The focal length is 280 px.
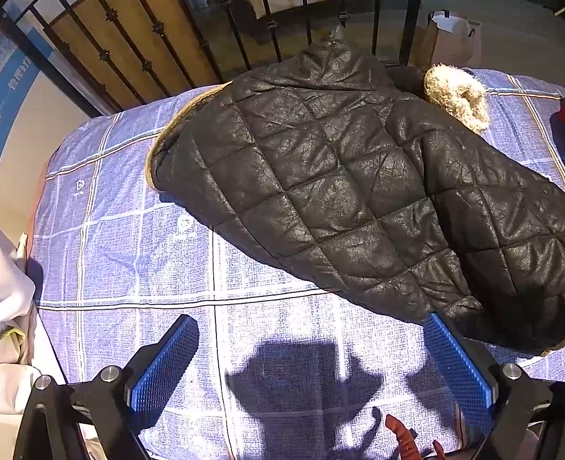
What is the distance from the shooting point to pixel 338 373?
30.5 centimetres

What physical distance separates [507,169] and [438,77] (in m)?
0.14

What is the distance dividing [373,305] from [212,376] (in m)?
0.23

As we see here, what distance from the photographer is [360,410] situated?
0.928ft

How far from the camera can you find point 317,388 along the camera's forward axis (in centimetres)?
30.3

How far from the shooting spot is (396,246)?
0.950ft

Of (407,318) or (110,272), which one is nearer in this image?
(407,318)

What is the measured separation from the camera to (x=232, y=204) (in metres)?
0.34

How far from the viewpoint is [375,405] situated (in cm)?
28.2

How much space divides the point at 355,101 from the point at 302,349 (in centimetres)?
30.9

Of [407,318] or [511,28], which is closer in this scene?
[407,318]

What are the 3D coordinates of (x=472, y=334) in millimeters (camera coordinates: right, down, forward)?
(219, 124, 259)

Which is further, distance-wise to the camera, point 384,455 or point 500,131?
point 500,131

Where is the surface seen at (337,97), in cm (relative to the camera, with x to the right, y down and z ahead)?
(6.3, -16.1, 31.0)

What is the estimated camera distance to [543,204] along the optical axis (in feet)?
0.65

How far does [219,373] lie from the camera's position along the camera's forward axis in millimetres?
332

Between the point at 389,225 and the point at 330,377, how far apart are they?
7.63 inches

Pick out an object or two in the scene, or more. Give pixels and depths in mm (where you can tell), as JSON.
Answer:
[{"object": "blue checked cloth", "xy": [129, 254], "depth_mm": 417}, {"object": "paper bag", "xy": [449, 40], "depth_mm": 790}, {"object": "black iron railing", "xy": [266, 17]}, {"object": "dark quilted jacket", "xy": [348, 194], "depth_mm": 295}]
